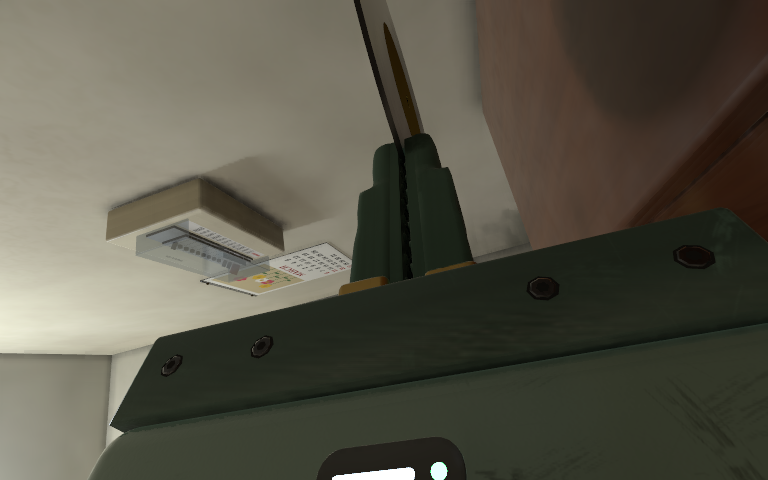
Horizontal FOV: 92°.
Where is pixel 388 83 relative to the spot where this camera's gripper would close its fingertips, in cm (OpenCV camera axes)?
(-0.8, -2.8, -0.8)

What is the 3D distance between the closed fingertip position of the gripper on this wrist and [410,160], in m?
0.021

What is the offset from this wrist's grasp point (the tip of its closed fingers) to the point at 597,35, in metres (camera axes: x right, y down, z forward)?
(0.110, -0.083, 0.060)

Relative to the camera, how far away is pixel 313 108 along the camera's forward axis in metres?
0.641

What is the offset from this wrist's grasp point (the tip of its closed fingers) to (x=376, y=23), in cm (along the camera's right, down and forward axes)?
(-1.3, -5.8, 0.4)

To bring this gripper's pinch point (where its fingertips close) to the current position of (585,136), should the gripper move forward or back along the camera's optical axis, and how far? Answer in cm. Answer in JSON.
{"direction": "forward", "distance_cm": 11.7}

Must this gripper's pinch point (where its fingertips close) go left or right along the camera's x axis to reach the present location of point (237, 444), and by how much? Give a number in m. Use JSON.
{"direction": "left", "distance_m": 0.032}

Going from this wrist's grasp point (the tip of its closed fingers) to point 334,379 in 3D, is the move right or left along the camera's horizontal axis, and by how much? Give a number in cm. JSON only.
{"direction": "left", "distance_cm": 1.8}

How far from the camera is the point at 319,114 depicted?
2.158 feet

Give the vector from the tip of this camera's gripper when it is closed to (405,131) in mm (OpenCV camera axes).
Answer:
(-1, -14, 8)

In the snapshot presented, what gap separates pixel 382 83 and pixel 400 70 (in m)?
0.098

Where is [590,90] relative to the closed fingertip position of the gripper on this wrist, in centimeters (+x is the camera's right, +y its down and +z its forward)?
(12.2, -6.4, 8.8)

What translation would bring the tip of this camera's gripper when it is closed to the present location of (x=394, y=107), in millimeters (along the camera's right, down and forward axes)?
(-6, -18, -9)

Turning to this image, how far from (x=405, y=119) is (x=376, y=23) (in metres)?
0.040

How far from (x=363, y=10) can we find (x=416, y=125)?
104mm

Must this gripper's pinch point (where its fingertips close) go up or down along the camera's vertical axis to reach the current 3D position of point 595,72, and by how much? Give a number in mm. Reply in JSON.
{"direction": "up", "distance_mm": 69}

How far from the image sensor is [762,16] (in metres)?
0.111

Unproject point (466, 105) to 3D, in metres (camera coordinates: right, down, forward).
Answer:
(0.158, -0.258, 0.712)

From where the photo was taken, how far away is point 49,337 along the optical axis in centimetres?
158.3

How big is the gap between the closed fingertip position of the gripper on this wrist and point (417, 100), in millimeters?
571
